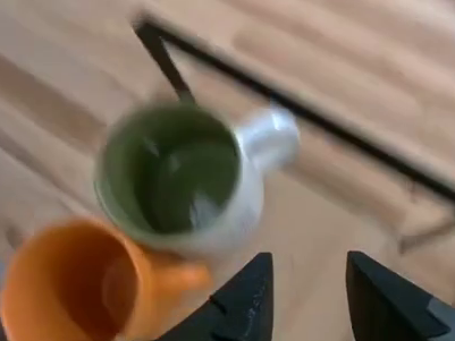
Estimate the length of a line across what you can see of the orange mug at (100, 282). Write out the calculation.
Real size ≈ 12.1 cm
Endpoints: (3, 282), (209, 282)
Size in the image = 209 - 3 = 206 px
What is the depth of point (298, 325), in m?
0.288
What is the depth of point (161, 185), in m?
0.311
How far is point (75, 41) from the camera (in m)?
0.412
